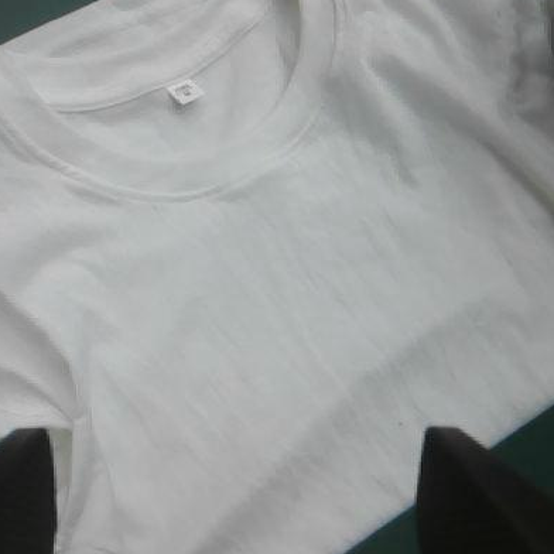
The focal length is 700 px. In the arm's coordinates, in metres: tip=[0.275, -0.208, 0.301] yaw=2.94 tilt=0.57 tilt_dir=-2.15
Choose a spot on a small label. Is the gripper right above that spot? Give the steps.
Small label: pixel (187, 91)
Going straight down, the gripper lands at: (135, 437)
Offset right in the image ≈ 0.029 m
Offset up in the image ≈ 0.177 m
Image right, in the arm's axes = (cos(yaw), sin(yaw)) = (cos(2.94), sin(2.94)) = (-0.980, 0.200)
Image up, in the arm's axes = (-sin(yaw), cos(yaw)) = (-0.200, -0.980)
Move = offset right × image right + offset up × image up = 0.029 × (-0.980, 0.200) + 0.177 × (-0.200, -0.980) = (-0.064, -0.168) m
Target = tip + move = (0.275, -0.208) + (-0.064, -0.168) = (0.211, -0.376) m
Length of the move = √((-0.064)² + (-0.168)²) = 0.180 m
Lined up (within 0.02 m)? 0.180 ≥ 0.02, so no
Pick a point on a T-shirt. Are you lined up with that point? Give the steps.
T-shirt: pixel (233, 239)
Going straight down, the gripper lands at: (135, 437)
Offset right in the image ≈ 0.051 m
Offset up in the image ≈ 0.098 m
Image right, in the arm's axes = (cos(yaw), sin(yaw)) = (cos(2.94), sin(2.94)) = (-0.980, 0.200)
Image up, in the arm's axes = (-sin(yaw), cos(yaw)) = (-0.200, -0.980)
Move = offset right × image right + offset up × image up = 0.051 × (-0.980, 0.200) + 0.098 × (-0.200, -0.980) = (-0.070, -0.086) m
Target = tip + move = (0.275, -0.208) + (-0.070, -0.086) = (0.205, -0.294) m
Length of the move = √((-0.070)² + (-0.086)²) = 0.111 m
Lined up (within 0.02 m)? 0.111 ≥ 0.02, so no
